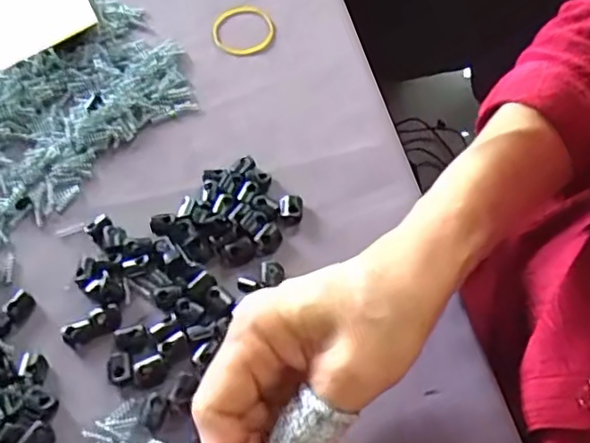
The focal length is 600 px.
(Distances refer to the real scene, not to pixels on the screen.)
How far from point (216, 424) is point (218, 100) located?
236 mm

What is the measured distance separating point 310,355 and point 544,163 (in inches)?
5.73

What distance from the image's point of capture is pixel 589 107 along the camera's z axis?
0.943ft

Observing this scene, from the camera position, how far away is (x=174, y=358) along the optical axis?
305mm

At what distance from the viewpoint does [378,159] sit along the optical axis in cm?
36.5

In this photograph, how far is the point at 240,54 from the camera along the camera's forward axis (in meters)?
0.424

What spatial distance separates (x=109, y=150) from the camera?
15.17 inches

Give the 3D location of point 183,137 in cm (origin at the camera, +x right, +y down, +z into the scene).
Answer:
(-7.2, -5.5, 39.1)

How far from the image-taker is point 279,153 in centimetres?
37.1

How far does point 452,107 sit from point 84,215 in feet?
2.666

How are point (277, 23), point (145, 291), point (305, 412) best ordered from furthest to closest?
point (277, 23) > point (145, 291) > point (305, 412)

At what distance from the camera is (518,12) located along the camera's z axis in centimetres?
73.5

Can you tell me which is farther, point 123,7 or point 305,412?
point 123,7

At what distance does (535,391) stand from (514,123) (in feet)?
0.420

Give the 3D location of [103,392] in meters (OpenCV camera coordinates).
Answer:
(-0.093, 0.083, 0.305)

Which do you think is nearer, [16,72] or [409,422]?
[409,422]

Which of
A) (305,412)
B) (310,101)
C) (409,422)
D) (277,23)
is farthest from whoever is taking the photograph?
(277,23)

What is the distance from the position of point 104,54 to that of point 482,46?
0.530 metres

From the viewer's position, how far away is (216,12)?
17.77 inches

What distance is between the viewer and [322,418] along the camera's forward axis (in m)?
0.221

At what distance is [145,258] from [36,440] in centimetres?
10.0

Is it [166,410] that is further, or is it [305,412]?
[166,410]

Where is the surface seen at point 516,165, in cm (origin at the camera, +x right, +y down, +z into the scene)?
(10.2, -2.6, 27.3)
